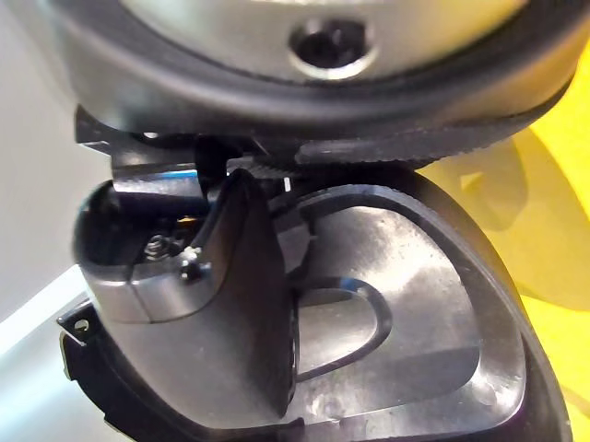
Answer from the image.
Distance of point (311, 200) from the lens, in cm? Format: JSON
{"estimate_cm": 9.2}

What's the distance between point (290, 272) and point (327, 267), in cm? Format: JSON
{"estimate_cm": 1.4}

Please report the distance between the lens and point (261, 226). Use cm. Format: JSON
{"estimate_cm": 6.9}

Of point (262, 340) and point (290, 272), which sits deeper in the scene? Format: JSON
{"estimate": "point (290, 272)"}

